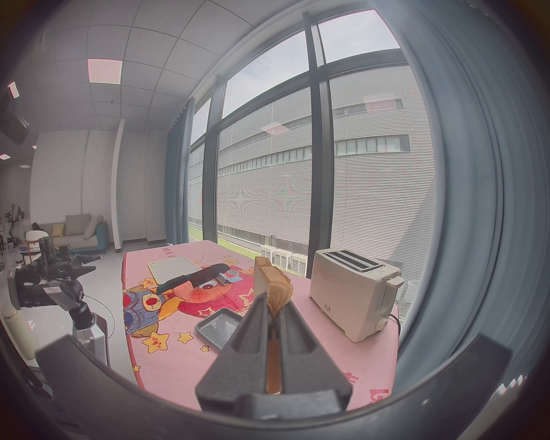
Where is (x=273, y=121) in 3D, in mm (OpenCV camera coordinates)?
(-22, -785, 1075)

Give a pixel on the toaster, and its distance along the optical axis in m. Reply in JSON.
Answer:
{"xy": [350, 292], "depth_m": 0.281}

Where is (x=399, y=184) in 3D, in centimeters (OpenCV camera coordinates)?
(59.4, -16.4, 57.7)

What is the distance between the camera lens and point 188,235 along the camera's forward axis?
2134 millimetres

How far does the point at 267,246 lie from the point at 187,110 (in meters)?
2.505

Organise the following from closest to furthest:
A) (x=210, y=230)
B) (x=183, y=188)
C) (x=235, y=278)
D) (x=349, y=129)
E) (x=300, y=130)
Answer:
(x=235, y=278) < (x=349, y=129) < (x=300, y=130) < (x=210, y=230) < (x=183, y=188)

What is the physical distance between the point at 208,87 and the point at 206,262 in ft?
8.461

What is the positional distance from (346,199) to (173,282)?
33.63 inches

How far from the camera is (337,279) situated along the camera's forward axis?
32.3 cm

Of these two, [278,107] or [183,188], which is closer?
[278,107]

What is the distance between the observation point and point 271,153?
1.108m

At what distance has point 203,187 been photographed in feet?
5.327

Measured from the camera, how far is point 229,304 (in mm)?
382

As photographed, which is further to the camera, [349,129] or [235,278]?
[349,129]

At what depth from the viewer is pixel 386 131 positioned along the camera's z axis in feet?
1.898

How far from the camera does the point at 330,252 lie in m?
0.408

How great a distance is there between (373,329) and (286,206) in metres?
0.888

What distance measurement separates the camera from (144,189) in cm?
270.1

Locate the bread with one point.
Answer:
[274,286]
